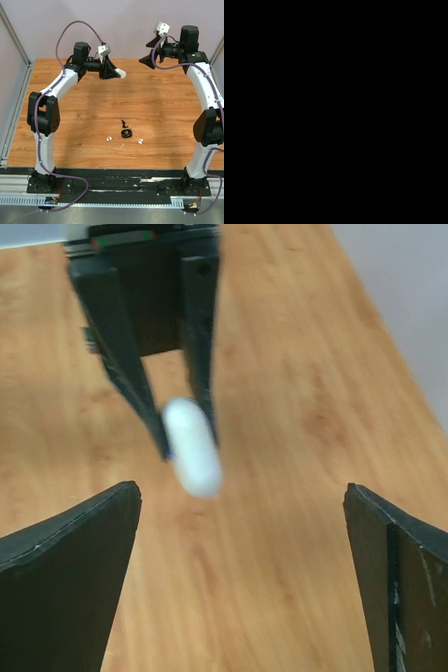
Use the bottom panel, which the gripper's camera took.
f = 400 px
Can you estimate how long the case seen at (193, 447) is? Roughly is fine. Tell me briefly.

close to 6 cm

